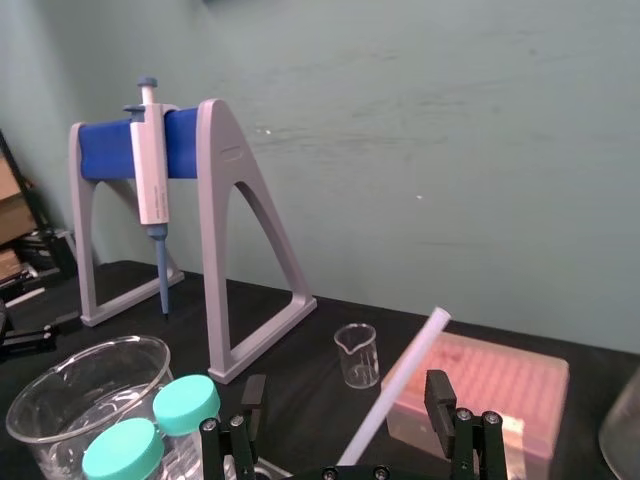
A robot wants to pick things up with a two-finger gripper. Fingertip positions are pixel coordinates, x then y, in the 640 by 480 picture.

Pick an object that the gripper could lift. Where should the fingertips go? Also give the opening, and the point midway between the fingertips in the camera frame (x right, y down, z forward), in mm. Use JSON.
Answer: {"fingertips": [[342, 379], [381, 355]], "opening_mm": 47, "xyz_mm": [36, 113, 370]}

